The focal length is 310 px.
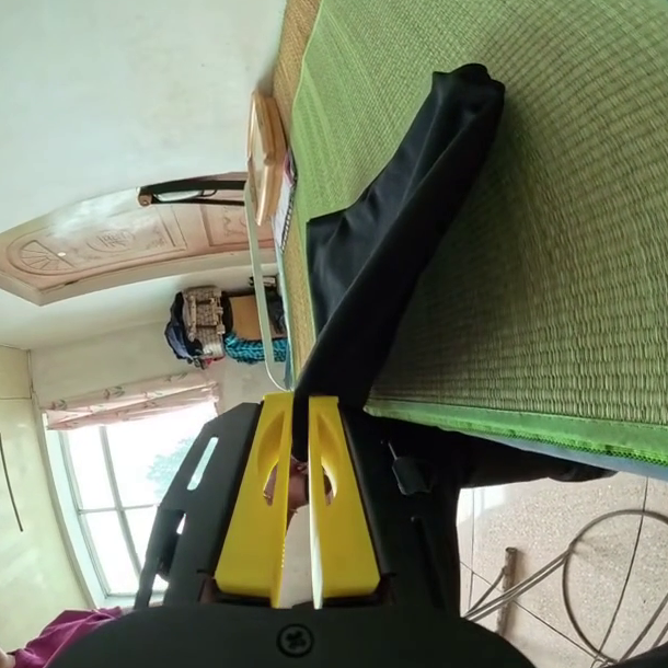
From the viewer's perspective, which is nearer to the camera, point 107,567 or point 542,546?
point 542,546

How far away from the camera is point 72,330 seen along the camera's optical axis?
3.188 meters

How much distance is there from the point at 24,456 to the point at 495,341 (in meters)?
5.388

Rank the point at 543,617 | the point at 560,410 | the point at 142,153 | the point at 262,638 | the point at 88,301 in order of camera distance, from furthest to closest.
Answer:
the point at 88,301 > the point at 142,153 > the point at 543,617 > the point at 560,410 > the point at 262,638

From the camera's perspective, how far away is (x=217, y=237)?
250.8 cm

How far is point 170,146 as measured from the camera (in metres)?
1.285

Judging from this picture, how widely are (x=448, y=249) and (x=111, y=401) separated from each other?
447.8cm

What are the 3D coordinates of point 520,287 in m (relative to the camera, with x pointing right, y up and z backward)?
(0.163, 0.047, -0.250)

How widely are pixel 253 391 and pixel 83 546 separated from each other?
4073 millimetres

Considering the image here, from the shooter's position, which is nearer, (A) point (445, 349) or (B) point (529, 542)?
(A) point (445, 349)

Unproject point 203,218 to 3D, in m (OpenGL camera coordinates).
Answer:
(-0.953, 0.913, -2.179)

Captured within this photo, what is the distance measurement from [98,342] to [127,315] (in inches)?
30.99

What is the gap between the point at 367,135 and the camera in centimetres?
50.1

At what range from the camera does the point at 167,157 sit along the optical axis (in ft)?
4.420

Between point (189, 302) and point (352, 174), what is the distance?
281.8 cm

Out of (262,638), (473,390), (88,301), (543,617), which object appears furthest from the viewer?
(88,301)

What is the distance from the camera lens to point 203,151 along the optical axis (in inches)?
55.06

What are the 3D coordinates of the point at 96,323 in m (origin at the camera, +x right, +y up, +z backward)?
(-2.987, 0.287, -3.262)

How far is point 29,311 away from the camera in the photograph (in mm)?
2326

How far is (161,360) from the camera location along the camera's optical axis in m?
3.741

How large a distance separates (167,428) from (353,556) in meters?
4.620

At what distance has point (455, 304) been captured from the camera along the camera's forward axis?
1.122 ft

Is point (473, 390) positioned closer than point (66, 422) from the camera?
Yes
